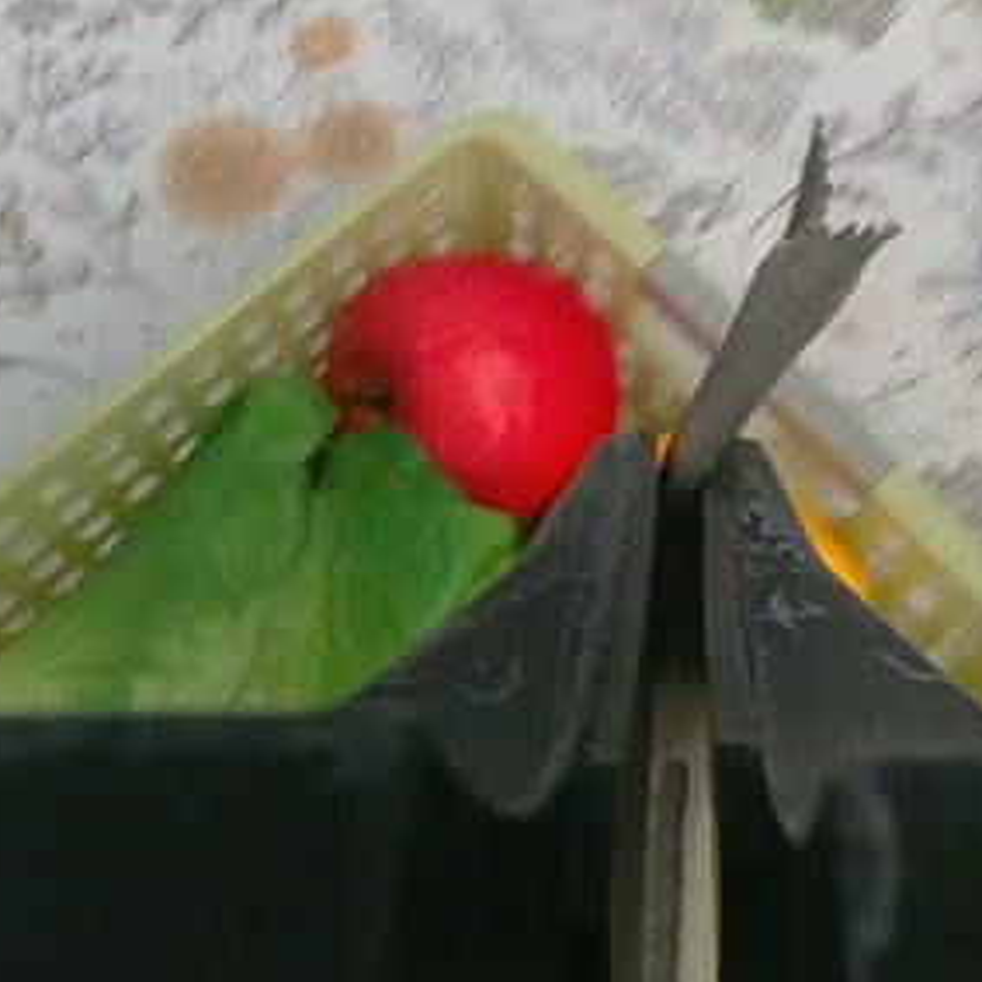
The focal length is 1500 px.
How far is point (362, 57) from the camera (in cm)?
49.0
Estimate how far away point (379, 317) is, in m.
0.380
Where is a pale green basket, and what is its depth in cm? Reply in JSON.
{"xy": [91, 456], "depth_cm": 35.4}
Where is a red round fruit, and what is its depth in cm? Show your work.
Pixel: (477, 376)
Edge pixels: (428, 454), (539, 266)
Apparent size = sqrt((539 - 428)^2 + (454 - 266)^2) = 218 px
Actual size ≈ 5.6 cm
Distance = focal length * actual size / apparent size = 1500 * 5.6 / 218 = 38.5 cm
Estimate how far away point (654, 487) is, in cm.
12.6
